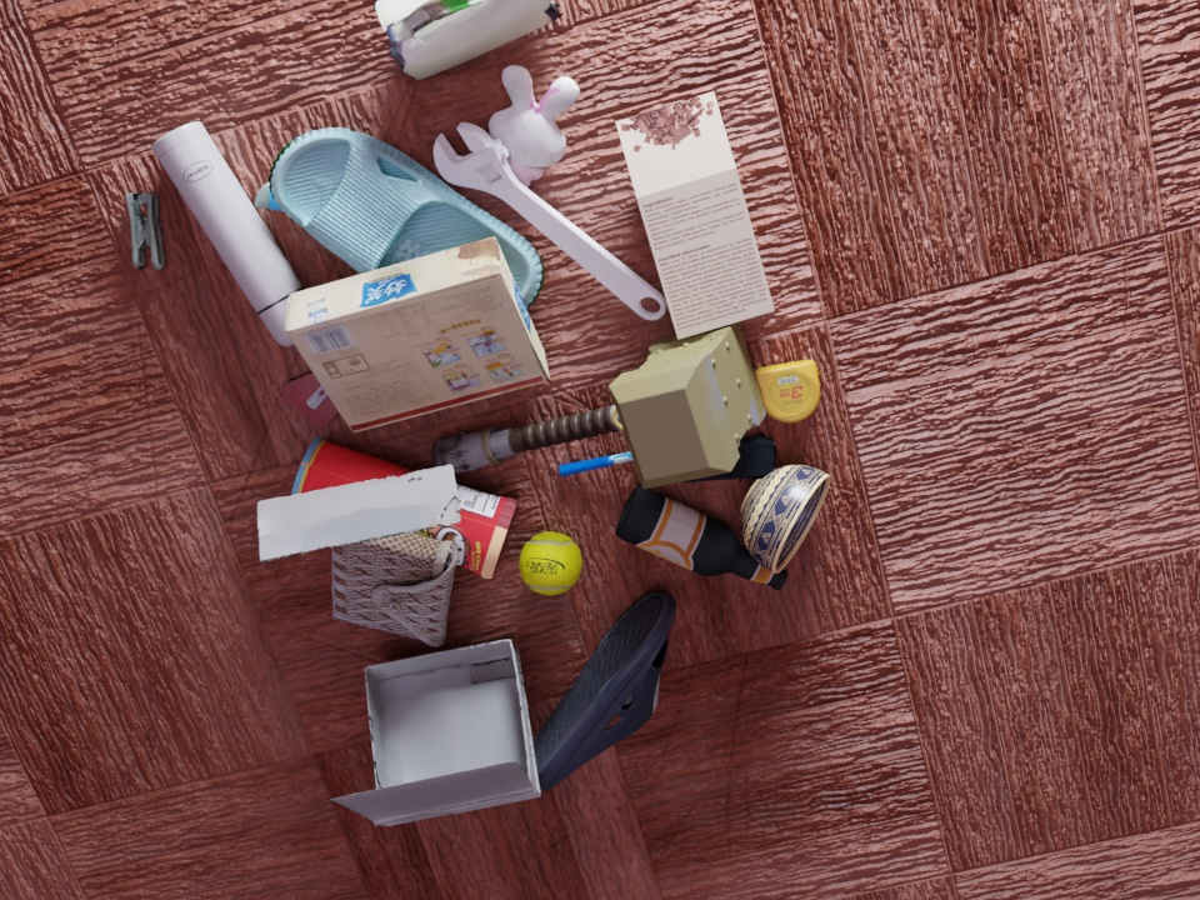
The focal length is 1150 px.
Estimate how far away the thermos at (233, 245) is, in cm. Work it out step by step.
Opposite edges: (162, 135), (292, 342)
Real span parallel to the image plane ≈ 23.8 cm
Span in the image = √((292 − 162)² + (342 − 135)²) = 244 px
Distance from the camera = focal length × real span / span in the image = 1150 × 23.8 / 244 = 112.2 cm
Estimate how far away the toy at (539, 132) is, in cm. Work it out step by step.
Opposite edges: (557, 78), (530, 184)
Real span parallel to the image plane ≈ 10.3 cm
Span in the image = √((557 − 530)² + (184 − 78)²) = 109 px
Distance from the camera = focal length × real span / span in the image = 1150 × 10.3 / 109 = 108.7 cm
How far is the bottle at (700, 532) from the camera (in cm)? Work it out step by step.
Opposite edges: (622, 509), (786, 581)
Real span parallel to the image plane ≈ 18.5 cm
Span in the image = √((786 − 622)² + (581 − 509)²) = 179 px
Distance from the camera = focal length × real span / span in the image = 1150 × 18.5 / 179 = 118.9 cm
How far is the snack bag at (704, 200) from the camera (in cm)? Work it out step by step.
Opposite edges: (666, 105), (729, 326)
Real span parallel to the image plane ≈ 21.7 cm
Span in the image = √((729 − 666)² + (326 − 105)²) = 230 px
Distance from the camera = focal length × real span / span in the image = 1150 × 21.7 / 230 = 108.5 cm
